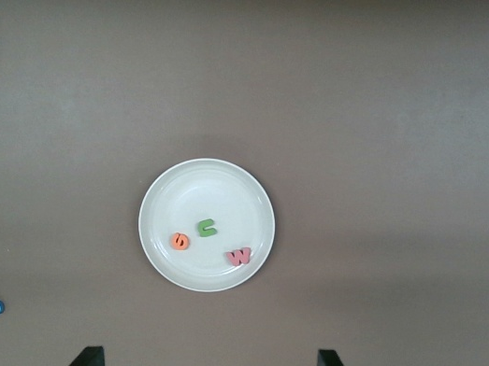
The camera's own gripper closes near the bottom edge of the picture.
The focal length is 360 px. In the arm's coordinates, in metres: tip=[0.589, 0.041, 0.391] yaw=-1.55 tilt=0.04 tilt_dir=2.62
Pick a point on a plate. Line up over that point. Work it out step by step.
Plate: pixel (199, 190)
Going straight down, the gripper lands at: (233, 226)
Offset right in the image ~ -0.049 m
Offset up in the image ~ 0.055 m
Image right, in the arm's axes = (cos(yaw), sin(yaw)) = (cos(-1.55), sin(-1.55)) = (0.021, -1.000)
Image up, in the arm's axes = (-sin(yaw), cos(yaw)) = (1.000, 0.021)
Move = offset right * image right + offset up * image up = -0.049 * (0.021, -1.000) + 0.055 * (1.000, 0.021) = (0.054, 0.050) m
Target = tip + move = (0.589, 0.041) + (0.054, 0.050) = (0.643, 0.091) m
Distance to move = sqrt(0.054**2 + 0.050**2) = 0.074 m
Lined up before the move (within 0.02 m)? 0.074 >= 0.02, so no
